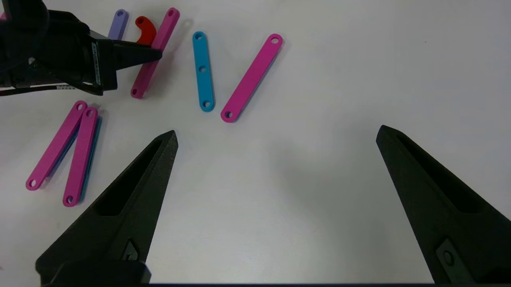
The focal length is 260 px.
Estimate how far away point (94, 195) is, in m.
0.322
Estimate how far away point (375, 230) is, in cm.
26.5
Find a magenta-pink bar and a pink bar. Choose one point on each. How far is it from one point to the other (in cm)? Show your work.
Magenta-pink bar: at (89, 118), depth ≈ 33.7 cm
Pink bar: at (41, 172), depth ≈ 32.9 cm
Offset across the image ≈ 9.0 cm
Depth offset = 33.7 - 32.9 = 0.8 cm
Distance = √(offset across the image² + depth offset²) = √(9.0² + 0.8²) = 9.0 cm
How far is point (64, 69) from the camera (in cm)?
25.2
